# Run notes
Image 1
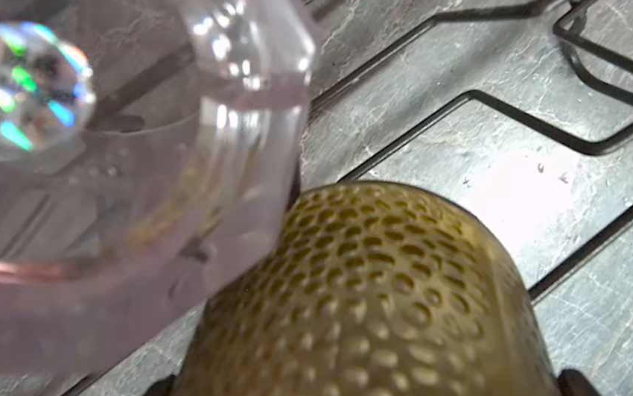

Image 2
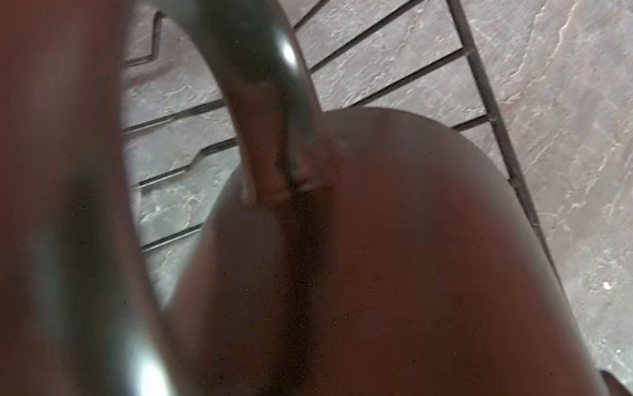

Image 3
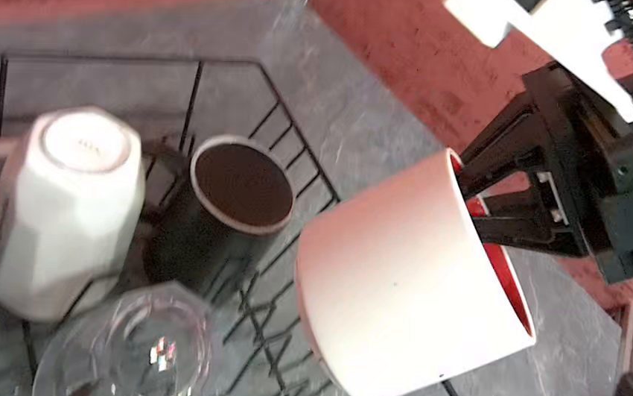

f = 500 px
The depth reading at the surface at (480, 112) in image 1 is 183 mm.
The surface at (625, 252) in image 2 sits 343 mm from the camera.
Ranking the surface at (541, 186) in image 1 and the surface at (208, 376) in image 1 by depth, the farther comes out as the surface at (541, 186) in image 1.
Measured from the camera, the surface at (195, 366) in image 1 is 84 mm away.
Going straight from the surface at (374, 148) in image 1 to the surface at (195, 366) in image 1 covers 115 mm.
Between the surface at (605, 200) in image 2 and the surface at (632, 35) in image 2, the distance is 124 mm.
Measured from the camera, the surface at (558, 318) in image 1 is 212 mm away.
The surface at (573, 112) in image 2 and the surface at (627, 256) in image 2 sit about 102 mm from each other.
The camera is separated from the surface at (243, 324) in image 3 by 447 mm.
